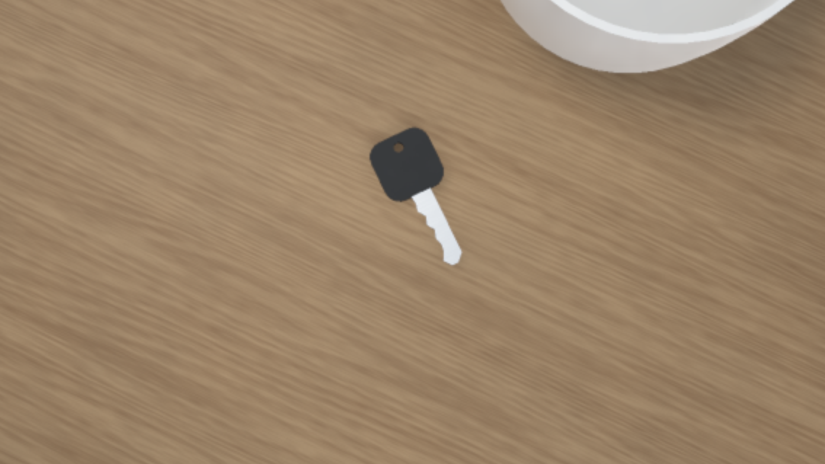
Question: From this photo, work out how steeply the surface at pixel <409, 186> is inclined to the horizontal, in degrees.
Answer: 1°

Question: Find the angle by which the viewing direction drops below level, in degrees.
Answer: 84°

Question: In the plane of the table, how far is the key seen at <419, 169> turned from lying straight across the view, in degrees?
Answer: 64°

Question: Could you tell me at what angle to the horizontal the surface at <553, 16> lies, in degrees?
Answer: 87°

